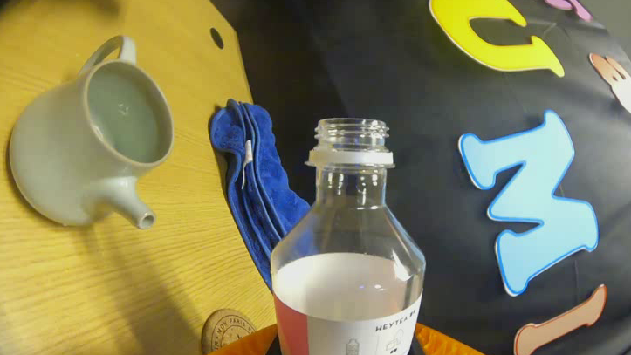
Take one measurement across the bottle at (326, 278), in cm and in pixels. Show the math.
Physical size ≈ 5.4 cm
Endpoints: (272, 278), (422, 278)
Size in pixels = 422 − 272 = 150 px
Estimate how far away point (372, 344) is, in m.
0.088
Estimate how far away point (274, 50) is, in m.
0.501
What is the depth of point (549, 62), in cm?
42.8
